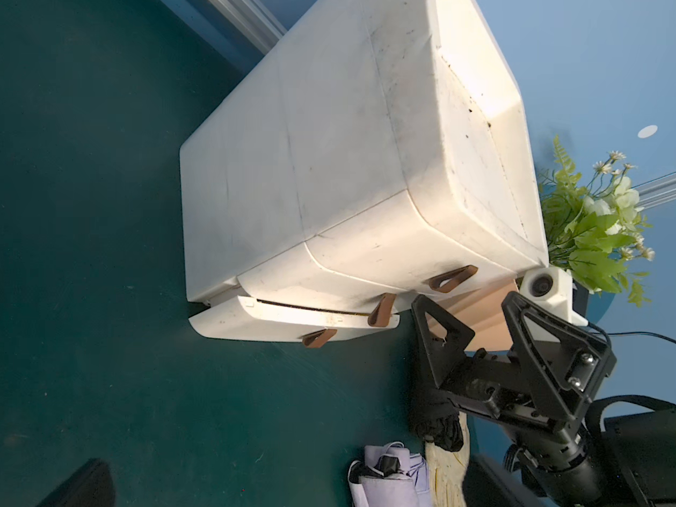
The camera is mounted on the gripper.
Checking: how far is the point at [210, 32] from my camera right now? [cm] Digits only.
43.4
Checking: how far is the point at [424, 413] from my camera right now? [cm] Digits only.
54.7
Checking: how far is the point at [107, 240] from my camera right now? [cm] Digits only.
27.4
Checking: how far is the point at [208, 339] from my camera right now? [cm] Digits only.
32.4
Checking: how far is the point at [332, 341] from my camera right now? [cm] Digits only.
47.1
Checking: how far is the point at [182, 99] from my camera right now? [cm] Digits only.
37.9
